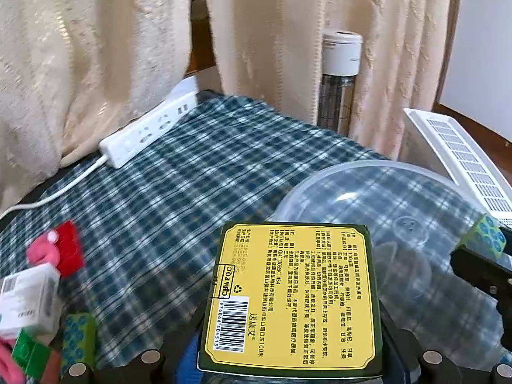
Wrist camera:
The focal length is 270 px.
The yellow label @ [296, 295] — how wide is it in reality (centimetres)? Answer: 6.3 centimetres.
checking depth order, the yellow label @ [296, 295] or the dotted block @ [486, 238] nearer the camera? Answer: The yellow label.
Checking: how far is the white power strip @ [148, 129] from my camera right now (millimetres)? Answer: 347 millimetres.
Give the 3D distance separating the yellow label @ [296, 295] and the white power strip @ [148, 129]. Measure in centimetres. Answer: 37.9 centimetres.
